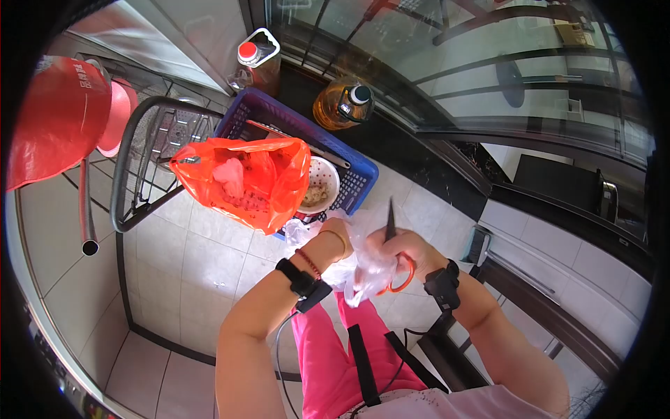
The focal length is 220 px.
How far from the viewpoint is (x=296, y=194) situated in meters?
0.488

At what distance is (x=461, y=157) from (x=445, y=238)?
19.16 inches

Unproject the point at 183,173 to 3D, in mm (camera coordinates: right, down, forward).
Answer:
(-292, -62, 339)

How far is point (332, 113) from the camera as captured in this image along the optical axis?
2.143 ft

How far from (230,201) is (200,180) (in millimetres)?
224

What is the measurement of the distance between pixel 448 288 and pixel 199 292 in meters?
1.094

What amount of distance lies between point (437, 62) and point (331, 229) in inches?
39.28

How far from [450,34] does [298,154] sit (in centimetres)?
104.2

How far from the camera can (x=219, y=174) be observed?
1.827 feet

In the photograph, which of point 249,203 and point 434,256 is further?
point 249,203

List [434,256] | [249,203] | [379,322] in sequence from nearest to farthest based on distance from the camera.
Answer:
[434,256] < [379,322] < [249,203]

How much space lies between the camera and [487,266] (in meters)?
1.255

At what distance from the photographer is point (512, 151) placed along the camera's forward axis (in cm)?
109.2

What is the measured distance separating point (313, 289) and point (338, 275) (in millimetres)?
70

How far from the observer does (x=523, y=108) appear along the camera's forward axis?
1.018m

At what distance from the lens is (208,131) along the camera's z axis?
620 millimetres

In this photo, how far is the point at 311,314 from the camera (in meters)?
0.556

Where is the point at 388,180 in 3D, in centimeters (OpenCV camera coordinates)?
(24.5, -11.2, 94.3)

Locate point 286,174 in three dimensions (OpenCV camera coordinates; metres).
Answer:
(-0.112, -0.074, 0.500)

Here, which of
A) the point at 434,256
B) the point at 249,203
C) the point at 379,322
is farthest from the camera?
the point at 249,203

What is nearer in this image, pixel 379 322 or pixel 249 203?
pixel 379 322

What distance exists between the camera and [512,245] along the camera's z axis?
985 mm
